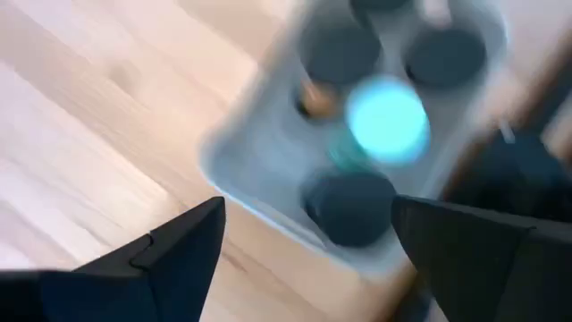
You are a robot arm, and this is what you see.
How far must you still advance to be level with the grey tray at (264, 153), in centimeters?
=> 14.9 centimeters.
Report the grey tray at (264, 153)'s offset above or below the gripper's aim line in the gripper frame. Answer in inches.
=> 1.2 inches down.
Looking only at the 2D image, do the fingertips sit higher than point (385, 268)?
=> Yes.
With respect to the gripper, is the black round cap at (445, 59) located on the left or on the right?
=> Right.
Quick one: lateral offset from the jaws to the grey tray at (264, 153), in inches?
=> 1.1 inches left.
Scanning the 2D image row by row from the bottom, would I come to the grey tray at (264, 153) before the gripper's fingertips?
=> No.
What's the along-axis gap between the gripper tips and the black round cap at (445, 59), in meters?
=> 0.082 meters.
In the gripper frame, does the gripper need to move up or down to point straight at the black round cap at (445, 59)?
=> Up.
